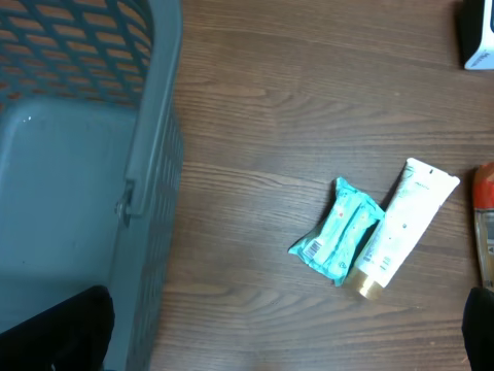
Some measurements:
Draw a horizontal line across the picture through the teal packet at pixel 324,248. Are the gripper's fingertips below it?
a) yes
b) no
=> a) yes
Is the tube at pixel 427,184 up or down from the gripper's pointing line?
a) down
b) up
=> a) down
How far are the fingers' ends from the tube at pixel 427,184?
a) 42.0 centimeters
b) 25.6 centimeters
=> a) 42.0 centimeters
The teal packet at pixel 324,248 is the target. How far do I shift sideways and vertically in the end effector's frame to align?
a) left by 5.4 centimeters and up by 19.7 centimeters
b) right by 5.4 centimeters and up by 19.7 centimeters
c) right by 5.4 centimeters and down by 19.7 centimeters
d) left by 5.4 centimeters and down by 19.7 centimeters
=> c) right by 5.4 centimeters and down by 19.7 centimeters
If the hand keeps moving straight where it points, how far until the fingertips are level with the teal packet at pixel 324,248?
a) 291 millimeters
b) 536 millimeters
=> a) 291 millimeters
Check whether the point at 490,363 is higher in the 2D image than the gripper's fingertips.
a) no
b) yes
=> a) no
